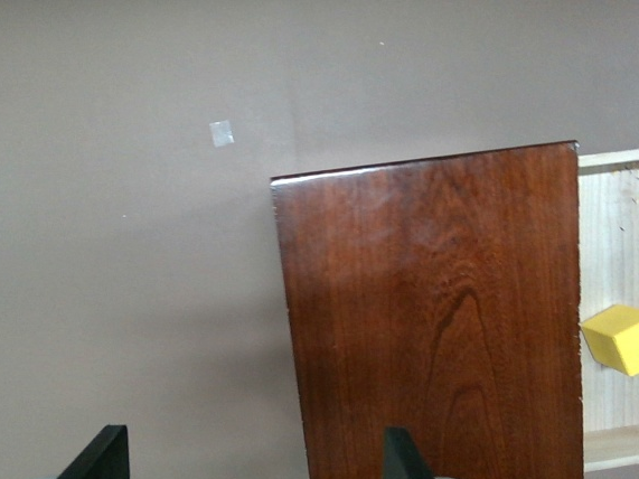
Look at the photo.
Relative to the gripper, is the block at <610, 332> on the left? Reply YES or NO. NO
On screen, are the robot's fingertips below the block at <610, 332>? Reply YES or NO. YES
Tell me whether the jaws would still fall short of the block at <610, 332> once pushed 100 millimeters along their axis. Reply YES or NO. YES
